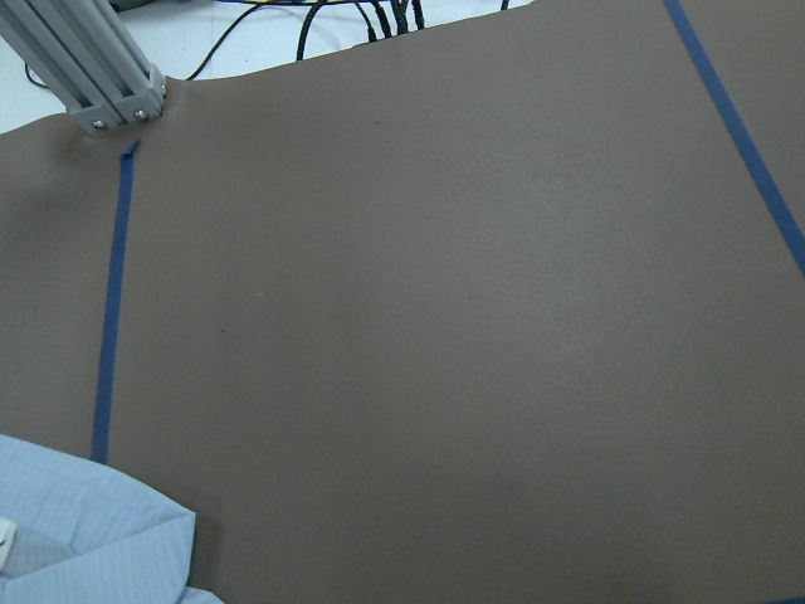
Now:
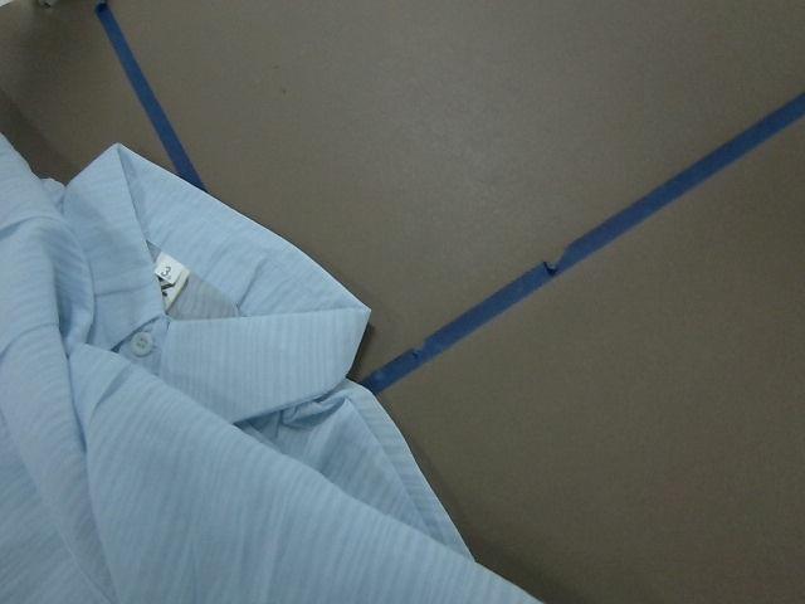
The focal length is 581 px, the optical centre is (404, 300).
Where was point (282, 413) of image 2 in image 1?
out of view
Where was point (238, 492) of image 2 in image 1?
out of view
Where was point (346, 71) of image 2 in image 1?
[284, 339]
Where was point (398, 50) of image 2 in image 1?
[337, 341]
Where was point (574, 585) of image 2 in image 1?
out of view
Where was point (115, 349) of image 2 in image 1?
out of view
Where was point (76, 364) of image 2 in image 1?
out of view
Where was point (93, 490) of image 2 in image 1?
out of view
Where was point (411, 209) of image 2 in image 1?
[259, 533]
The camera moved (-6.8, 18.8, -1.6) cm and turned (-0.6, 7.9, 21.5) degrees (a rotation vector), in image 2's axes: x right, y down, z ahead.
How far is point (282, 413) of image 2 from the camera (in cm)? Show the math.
In image 1: out of view, so can't triangulate
Depth by eye ≈ 26.8 cm
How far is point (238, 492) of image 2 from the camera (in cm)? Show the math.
In image 1: out of view, so can't triangulate
Depth by eye ≈ 24.0 cm
